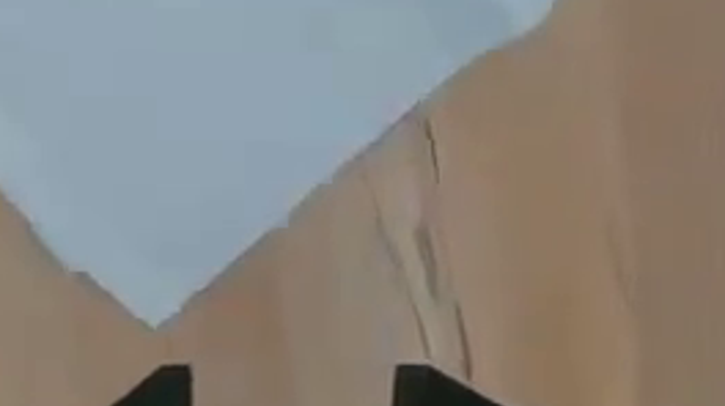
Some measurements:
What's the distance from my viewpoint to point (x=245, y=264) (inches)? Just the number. 8.5
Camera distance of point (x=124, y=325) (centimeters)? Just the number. 21.3
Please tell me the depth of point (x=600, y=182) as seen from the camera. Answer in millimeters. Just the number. 231
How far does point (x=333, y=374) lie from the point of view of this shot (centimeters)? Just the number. 23.0
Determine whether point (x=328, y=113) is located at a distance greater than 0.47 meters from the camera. No
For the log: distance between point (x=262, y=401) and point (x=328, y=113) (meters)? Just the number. 0.076
